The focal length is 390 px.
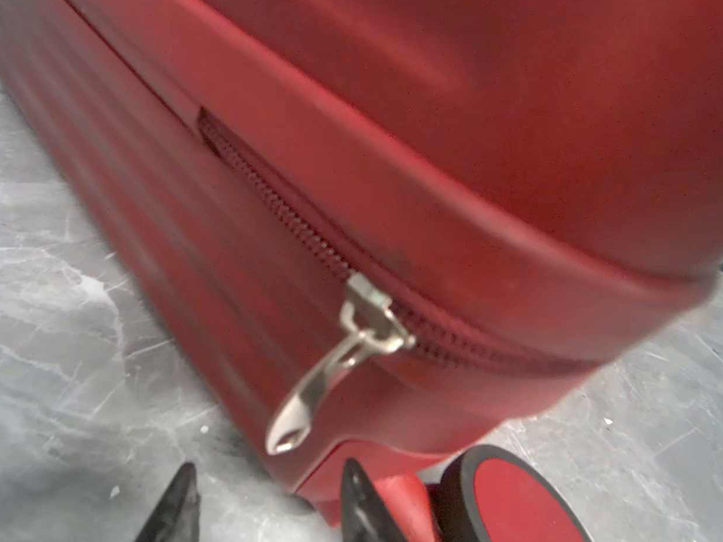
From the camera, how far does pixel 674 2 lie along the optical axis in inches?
1.81

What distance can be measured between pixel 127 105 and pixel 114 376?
11.0 centimetres

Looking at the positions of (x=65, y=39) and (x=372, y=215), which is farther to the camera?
(x=65, y=39)

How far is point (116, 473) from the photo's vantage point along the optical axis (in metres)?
0.13

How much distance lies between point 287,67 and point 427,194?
0.107 feet

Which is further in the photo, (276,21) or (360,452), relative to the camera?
(360,452)

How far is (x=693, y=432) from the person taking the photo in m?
0.33

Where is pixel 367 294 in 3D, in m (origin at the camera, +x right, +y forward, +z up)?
(0.000, 0.068, -0.004)

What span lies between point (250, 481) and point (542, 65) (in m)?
0.16

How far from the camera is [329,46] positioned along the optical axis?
0.200 ft

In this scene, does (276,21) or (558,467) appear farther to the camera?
(558,467)

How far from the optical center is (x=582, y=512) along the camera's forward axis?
22.9cm

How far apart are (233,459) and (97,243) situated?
5.30 inches

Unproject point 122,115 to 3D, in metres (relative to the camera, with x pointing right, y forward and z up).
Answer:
(-0.078, 0.113, 0.048)

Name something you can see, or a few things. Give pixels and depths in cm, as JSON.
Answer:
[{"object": "red caster wheel", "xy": [523, 530], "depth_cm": 14.2}]

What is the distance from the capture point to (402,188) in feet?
0.20

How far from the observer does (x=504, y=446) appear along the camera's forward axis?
0.765ft

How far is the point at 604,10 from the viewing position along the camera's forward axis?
4.7 centimetres
